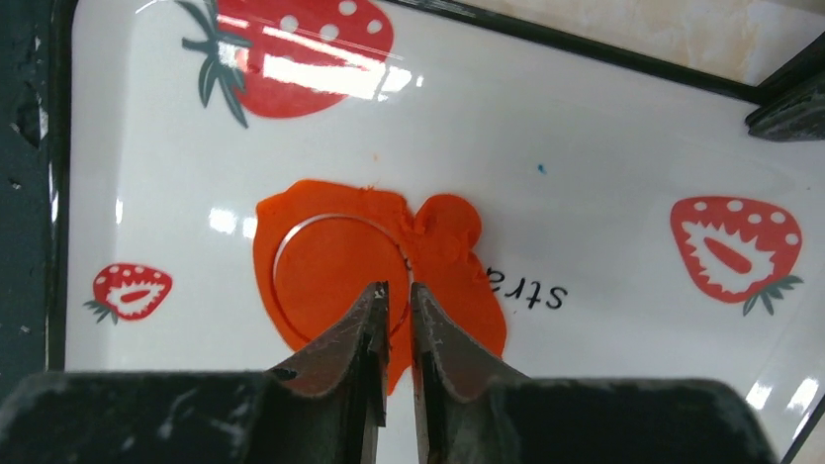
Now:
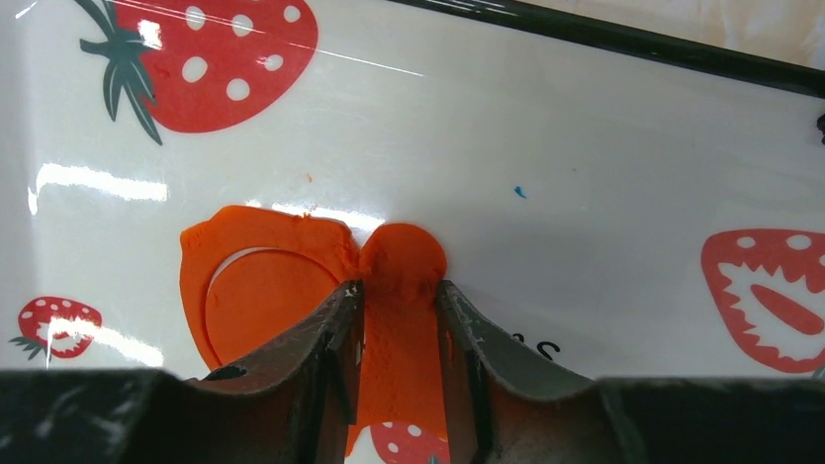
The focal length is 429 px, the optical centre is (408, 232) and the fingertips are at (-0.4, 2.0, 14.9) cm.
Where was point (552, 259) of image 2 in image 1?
[563, 221]
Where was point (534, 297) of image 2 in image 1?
[549, 251]
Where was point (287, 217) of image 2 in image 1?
[354, 189]
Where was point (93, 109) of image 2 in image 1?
[187, 97]
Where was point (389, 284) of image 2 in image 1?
[436, 243]
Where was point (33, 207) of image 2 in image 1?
[118, 182]
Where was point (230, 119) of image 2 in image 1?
[310, 108]
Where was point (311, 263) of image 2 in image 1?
[372, 228]
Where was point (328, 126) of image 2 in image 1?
[394, 116]
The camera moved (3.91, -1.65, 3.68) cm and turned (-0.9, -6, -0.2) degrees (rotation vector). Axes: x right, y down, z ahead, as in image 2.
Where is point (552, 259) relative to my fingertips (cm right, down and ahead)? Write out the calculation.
Same point in image 1: (563, 221)
Lens distortion: small
Corrected for the turn = (563, 221) rotated by (0.9, 6, 0.2) degrees = (616, 214)
Disparity in x = 616 - 552 = 64 px
Pixels from centre = 616 - 408 = 208 px
Depth = (focal length * move right - pixels from centre * move ahead) / disparity = (429 * 3.91 - 208 * 3.68) / 64 = (1677.39 - 765.44) / 64 = 911.95 / 64 = 14.2 cm
Right of the camera = (x - centre x) * depth / focal length = (552 - 408) * 14.2 / 429 = 4.8 cm
Down from the camera = (y - centre y) * depth / focal length = (259 - 232) * 14.2 / 429 = 0.9 cm
From the fingertips = (right, down, depth) - fingertips = (4.8, 0.9, 14.2) - (-0.4, 2.0, 14.9) = (5.2, -1.1, -0.7) cm
If I closed now, would that point be between the fingertips? no
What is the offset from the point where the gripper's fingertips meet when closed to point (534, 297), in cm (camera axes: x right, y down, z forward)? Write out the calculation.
Same point in image 1: (549, 251)
Lens distortion: small
Corrected for the turn = (549, 251) rotated by (0.9, 6, 0.2) degrees = (601, 245)
Disparity in x = 601 - 534 = 67 px
Pixels from centre = 601 - 408 = 193 px
Depth = (focal length * move right - pixels from centre * move ahead) / disparity = (429 * 3.91 - 193 * 3.68) / 67 = (1677.39 - 710.24) / 67 = 967.15 / 67 = 14.4 cm
Right of the camera = (x - centre x) * depth / focal length = (534 - 408) * 14.4 / 429 = 4.2 cm
Down from the camera = (y - centre y) * depth / focal length = (297 - 232) * 14.4 / 429 = 2.2 cm
From the fingertips = (right, down, depth) - fingertips = (4.2, 2.2, 14.4) - (-0.4, 2.0, 14.9) = (4.6, 0.2, -0.5) cm
If I closed now, would that point be between the fingertips? maybe
